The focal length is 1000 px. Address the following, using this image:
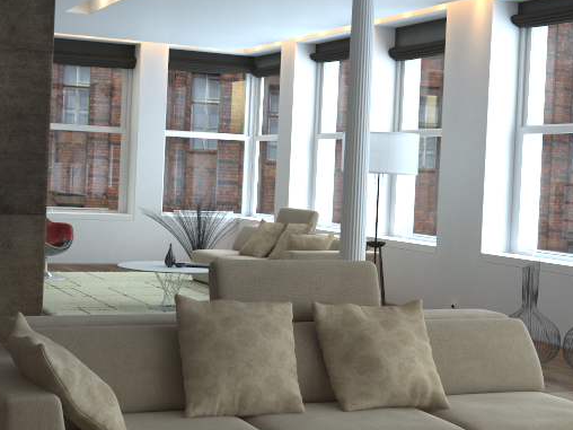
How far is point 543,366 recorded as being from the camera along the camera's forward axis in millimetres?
7475

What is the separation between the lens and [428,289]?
33.0 feet

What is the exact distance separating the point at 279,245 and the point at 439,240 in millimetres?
1712

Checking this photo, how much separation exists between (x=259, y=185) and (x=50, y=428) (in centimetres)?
1128

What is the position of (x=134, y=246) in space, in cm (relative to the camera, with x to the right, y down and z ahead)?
(-206, 43, 1348)

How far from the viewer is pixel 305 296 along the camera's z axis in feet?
14.1

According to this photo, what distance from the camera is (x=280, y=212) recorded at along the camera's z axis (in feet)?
37.2

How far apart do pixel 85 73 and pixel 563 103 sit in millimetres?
6876

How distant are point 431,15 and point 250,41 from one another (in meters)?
3.15

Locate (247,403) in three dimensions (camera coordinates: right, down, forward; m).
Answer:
(-0.15, 0.71, 3.82)

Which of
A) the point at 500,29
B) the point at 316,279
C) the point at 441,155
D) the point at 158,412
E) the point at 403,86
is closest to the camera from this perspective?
the point at 158,412

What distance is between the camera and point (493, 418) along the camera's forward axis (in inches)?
159

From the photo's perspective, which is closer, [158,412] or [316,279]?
[158,412]

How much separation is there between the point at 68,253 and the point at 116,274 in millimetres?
1430

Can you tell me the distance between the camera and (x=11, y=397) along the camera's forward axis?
10.0ft

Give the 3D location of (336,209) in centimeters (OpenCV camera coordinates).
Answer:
(61, -7, 1236)

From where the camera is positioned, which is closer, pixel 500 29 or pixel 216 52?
pixel 500 29

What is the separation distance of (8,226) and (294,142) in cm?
707

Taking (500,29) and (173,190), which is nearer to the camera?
(500,29)

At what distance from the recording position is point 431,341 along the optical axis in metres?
4.46

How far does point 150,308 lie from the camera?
30.2 ft

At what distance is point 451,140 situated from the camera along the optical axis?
9760 millimetres

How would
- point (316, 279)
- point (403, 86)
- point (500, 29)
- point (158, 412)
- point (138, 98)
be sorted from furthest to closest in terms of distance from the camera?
point (138, 98), point (403, 86), point (500, 29), point (316, 279), point (158, 412)
